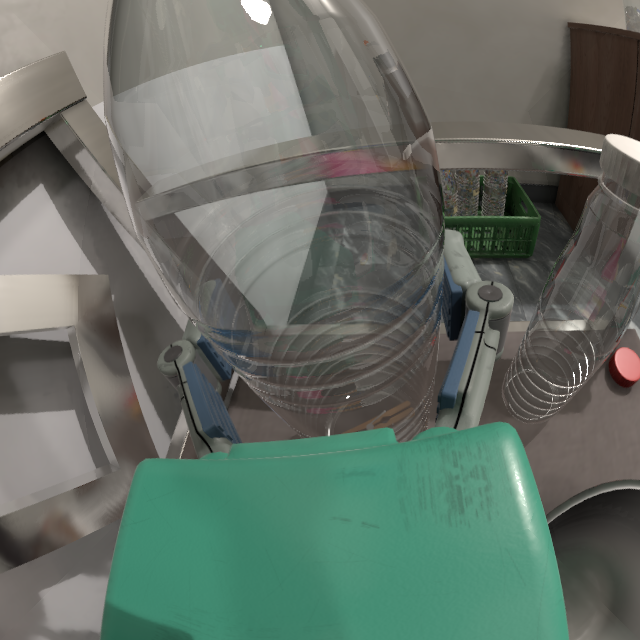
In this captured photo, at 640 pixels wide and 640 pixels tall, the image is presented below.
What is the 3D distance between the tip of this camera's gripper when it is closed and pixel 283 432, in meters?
0.21

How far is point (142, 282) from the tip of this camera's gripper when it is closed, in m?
0.34

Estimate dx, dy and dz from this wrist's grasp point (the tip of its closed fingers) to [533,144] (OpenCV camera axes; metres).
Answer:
(0.143, -0.105, 0.025)

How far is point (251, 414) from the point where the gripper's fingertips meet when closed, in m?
0.23

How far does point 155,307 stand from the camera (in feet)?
1.28

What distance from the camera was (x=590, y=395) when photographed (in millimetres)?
220

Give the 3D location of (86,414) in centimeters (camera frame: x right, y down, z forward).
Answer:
(-26.6, 10.8, 26.9)

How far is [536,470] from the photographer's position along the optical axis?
20.1 centimetres

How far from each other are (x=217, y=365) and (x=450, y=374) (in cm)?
8.0

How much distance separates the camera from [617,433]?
0.19 metres

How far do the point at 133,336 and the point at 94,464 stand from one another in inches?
6.77

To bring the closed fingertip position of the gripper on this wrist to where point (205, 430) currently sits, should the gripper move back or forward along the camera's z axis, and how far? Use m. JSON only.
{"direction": "back", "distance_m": 0.055}

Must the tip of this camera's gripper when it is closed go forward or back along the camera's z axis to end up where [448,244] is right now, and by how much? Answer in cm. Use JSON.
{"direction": "back", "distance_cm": 2.1}

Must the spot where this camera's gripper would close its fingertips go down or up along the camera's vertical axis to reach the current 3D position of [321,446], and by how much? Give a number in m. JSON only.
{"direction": "down", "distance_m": 0.037}

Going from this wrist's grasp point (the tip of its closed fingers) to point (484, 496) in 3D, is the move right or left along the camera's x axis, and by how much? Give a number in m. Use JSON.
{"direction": "right", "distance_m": 0.019}

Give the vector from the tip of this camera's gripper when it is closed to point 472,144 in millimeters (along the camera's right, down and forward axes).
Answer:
(99, -103, 40)

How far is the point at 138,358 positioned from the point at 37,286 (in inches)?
7.97

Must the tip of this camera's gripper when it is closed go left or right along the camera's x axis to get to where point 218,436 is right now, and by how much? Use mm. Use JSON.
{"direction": "left", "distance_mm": 30}

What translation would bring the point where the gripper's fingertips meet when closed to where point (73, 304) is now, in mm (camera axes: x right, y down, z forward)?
(-208, 2, 74)

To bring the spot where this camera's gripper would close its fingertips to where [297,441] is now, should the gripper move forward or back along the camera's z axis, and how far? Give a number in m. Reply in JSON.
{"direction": "back", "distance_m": 0.073}
